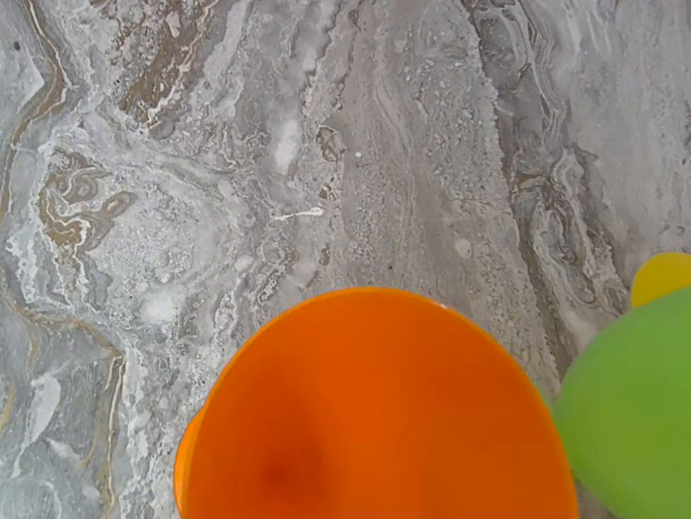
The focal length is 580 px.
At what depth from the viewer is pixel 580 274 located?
14.30 inches

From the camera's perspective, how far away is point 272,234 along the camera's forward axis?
0.305 meters

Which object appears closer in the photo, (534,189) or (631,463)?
(631,463)

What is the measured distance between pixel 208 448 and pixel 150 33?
0.266 m

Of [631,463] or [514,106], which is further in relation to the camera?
[514,106]

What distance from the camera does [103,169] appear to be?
0.283 m

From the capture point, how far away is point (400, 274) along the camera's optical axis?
324 millimetres

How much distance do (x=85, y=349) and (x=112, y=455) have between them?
1.86 inches

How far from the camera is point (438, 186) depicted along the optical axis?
0.349m

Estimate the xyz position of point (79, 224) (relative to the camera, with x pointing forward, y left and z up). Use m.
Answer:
(0.271, 0.136, 0.017)

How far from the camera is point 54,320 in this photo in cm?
25.5

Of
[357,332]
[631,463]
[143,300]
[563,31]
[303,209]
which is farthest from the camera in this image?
[563,31]

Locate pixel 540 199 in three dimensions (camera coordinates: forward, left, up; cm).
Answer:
(37.0, -11.1, 3.4)

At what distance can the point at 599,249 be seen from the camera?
0.373 meters

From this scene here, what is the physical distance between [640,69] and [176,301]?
347 millimetres

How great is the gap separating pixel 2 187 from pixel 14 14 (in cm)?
10.0

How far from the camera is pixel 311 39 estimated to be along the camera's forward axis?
34.9 centimetres

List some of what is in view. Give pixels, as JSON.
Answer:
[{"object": "orange cup", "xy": [340, 445]}]
